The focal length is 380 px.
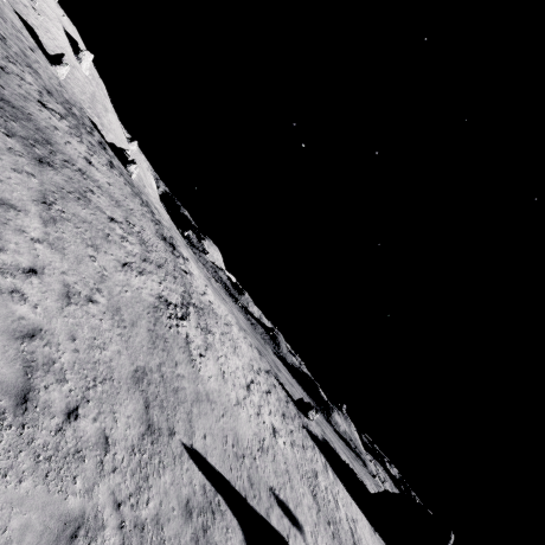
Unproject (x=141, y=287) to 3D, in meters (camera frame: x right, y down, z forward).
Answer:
(-5.46, 0.71, 16.46)

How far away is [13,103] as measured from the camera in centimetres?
1610

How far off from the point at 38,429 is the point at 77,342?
3104mm

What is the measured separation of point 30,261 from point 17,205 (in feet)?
6.88

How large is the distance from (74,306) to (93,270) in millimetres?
2787

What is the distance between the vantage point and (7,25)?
28.6m

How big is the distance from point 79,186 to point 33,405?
470 inches

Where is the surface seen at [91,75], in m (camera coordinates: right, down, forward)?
(-33.98, -36.99, 78.47)

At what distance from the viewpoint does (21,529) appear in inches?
217

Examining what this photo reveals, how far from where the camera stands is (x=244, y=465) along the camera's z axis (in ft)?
49.8

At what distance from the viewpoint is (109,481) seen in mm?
7736

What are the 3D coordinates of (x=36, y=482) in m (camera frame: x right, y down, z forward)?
(-3.81, 3.44, 6.21)

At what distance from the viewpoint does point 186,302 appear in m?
21.5

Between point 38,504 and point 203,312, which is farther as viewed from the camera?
point 203,312

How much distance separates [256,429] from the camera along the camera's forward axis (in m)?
19.4

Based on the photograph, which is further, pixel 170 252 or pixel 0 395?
pixel 170 252

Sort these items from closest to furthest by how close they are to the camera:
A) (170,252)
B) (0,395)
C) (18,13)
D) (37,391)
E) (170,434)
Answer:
(0,395) → (37,391) → (170,434) → (170,252) → (18,13)

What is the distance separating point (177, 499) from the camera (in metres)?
9.50

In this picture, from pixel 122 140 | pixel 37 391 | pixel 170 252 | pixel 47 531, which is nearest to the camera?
pixel 47 531

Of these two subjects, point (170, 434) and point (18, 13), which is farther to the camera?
point (18, 13)

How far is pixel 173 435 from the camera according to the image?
37.6 feet

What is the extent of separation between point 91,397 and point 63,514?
9.90ft

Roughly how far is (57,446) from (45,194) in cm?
905
